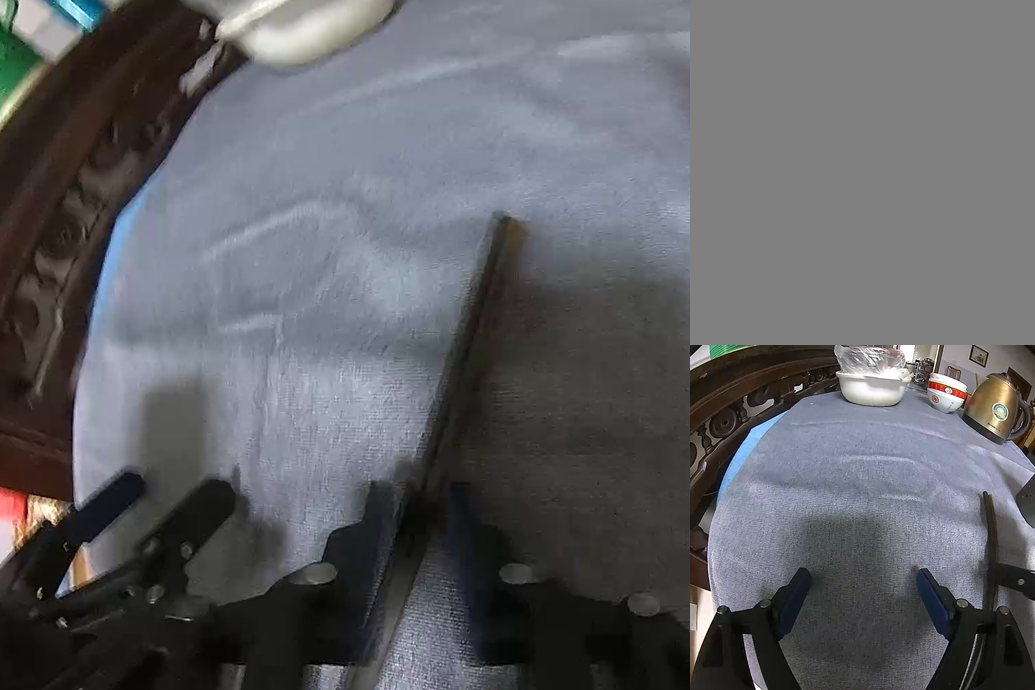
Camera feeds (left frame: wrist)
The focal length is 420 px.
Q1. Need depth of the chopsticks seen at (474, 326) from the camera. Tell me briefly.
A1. Estimated at 0.130 m.

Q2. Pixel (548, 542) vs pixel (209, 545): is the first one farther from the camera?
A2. No.

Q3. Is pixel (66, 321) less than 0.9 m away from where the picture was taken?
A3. Yes.

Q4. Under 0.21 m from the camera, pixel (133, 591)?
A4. Yes.

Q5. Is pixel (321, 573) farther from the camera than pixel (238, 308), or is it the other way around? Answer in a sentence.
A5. Pixel (238, 308) is the farther one.

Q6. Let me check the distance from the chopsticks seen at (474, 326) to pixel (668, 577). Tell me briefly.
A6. About 0.097 m, straight-line.

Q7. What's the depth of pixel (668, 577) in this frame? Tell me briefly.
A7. Somewhere near 0.071 m.

